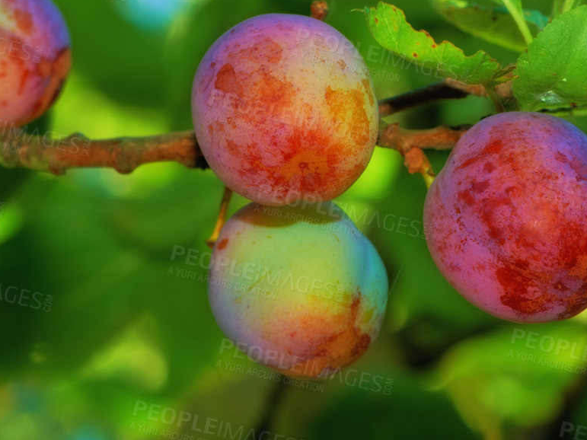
> Given 20 in, is the plum seen at (526, 219) nearer the camera than that? True or false?
true
> Is the spot at pixel (241, 146) less than 4 in out from the lens? True or false?
false
> I'd like the distance from the camera to the spot at pixel (226, 285). Answer in inches. No need to be exact.
10 in
> In this photo, does the spot at pixel (270, 284) lie less than 20 in from the point the shot was taken from? True or false?
true
